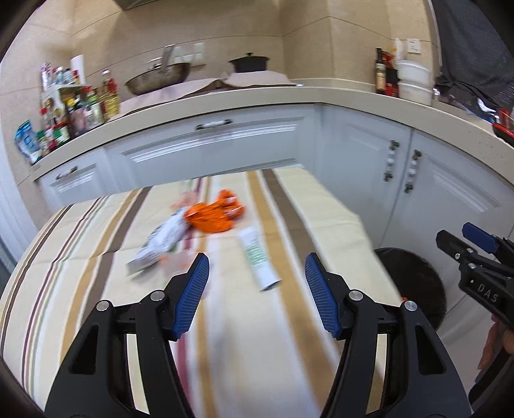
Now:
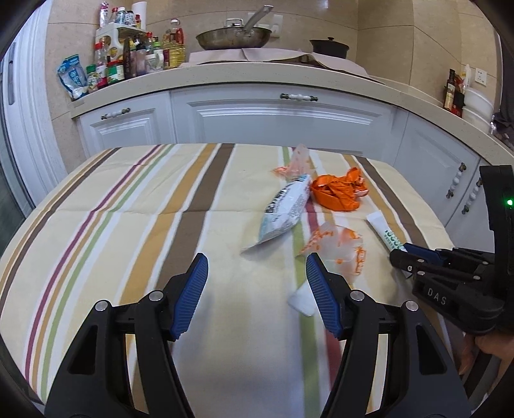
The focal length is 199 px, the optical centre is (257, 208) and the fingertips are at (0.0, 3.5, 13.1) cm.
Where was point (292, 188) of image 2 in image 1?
[167, 222]
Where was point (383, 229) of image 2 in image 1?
[246, 245]
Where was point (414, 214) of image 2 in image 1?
[310, 217]
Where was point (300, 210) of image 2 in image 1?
[172, 240]
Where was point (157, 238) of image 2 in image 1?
[87, 276]
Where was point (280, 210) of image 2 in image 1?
[150, 244]
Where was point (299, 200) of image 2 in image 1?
[170, 232]
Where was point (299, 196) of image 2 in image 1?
[170, 229]
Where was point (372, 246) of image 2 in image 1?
[238, 261]
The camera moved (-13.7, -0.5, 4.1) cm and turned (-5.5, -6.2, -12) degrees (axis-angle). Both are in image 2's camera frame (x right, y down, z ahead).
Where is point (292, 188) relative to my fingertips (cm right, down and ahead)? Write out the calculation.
Match in image 1: (167, 222)
Lens distortion: too large to triangulate
Depth ≈ 22.5 cm
Right of the camera = (x - centre x) * depth / focal length = (292 - 257) * 22.5 / 199 = 4.0 cm
Down from the camera = (y - centre y) * depth / focal length = (188 - 208) * 22.5 / 199 = -2.3 cm
Offset = (right, down, depth) - fingertips = (4.0, -2.3, 22.5) - (0.0, 3.5, 13.1) = (4.0, -5.8, 9.4) cm
Is that point where the fingertips would close? no
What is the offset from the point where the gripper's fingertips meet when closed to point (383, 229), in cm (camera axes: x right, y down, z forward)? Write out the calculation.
Match in image 1: (246, 245)
Lens distortion: too large to triangulate
Depth ≈ 19.9 cm
Right of the camera ≈ 14.8 cm
Down from the camera ≈ 2.5 cm
Offset = (right, down, depth) - fingertips = (14.8, 2.5, 19.9) - (0.0, 3.5, 13.1) = (14.8, -1.0, 6.8) cm
Is that point where the fingertips would close? no
